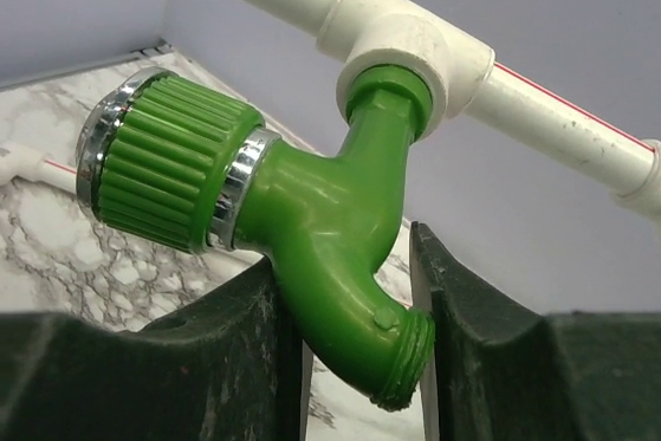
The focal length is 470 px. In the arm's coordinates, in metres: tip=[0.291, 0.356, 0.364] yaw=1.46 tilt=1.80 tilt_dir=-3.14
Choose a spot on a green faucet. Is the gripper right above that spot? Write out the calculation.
Green faucet: at (182, 168)
Going straight down, the gripper lands at: (363, 235)
Gap right in the picture: about -0.053 m
Gap up in the picture: about -0.034 m (measured in the arm's xy plane; from this camera angle, the point appears above the landing spot)
Picture right, in the arm's axes = (cos(yaw), sin(yaw)) = (cos(1.46), sin(1.46)) = (0.111, 0.994)
Picture up, in the arm's axes = (-sin(yaw), cos(yaw)) = (-0.994, 0.111)
Move = gap right * picture right + gap up * picture up = -0.053 * (0.111, 0.994) + (-0.034) * (-0.994, 0.111) = (0.028, -0.056) m
Target = tip + move = (0.291, 0.356) + (0.028, -0.056) = (0.319, 0.300) m
Distance to move = sqrt(0.028^2 + (-0.056)^2) = 0.063 m
Lined up (within 0.02 m)? 0.063 >= 0.02, so no
